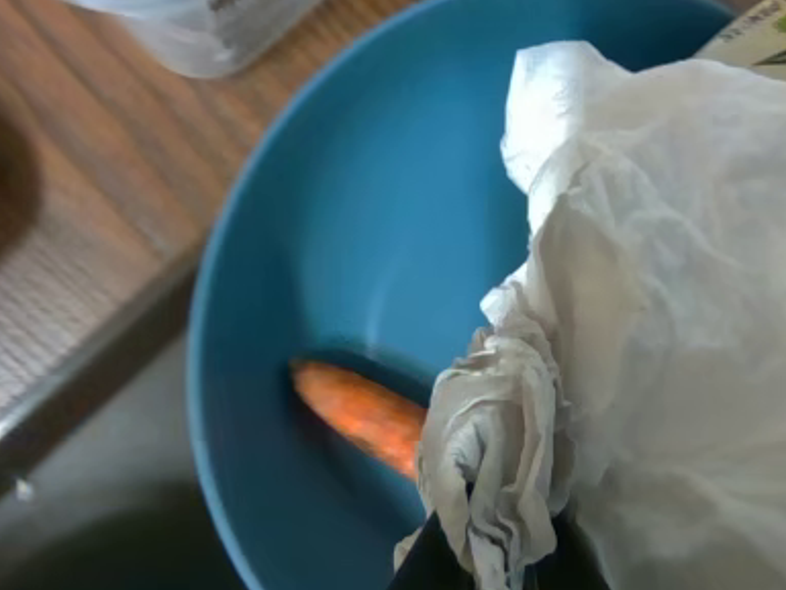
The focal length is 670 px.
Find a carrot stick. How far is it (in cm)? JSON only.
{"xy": [376, 419], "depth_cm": 18.2}
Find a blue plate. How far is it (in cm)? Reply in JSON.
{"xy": [368, 237], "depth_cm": 19.5}
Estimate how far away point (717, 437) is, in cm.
7.6
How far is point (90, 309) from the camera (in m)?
0.187
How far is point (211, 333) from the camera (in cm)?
15.1
